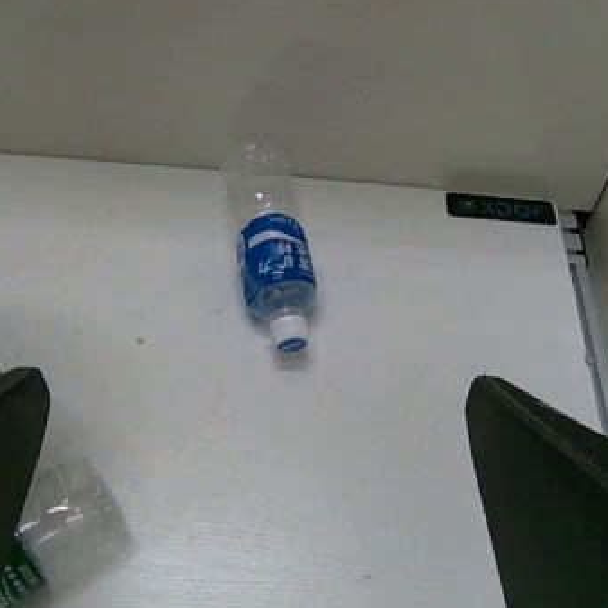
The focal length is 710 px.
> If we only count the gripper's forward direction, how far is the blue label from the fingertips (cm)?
32.9 centimeters ahead.
